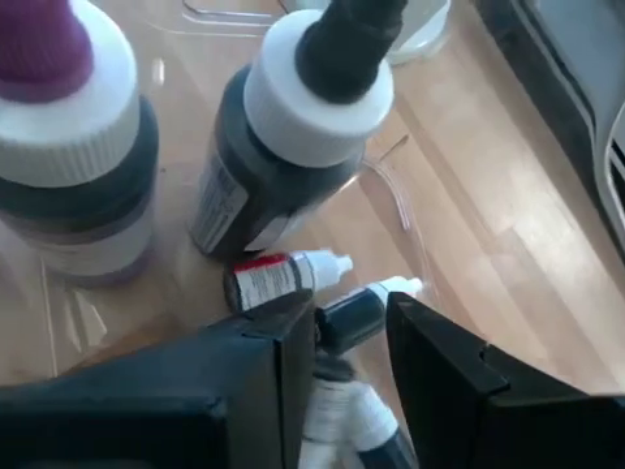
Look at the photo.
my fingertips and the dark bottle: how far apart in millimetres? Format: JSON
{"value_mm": 50}
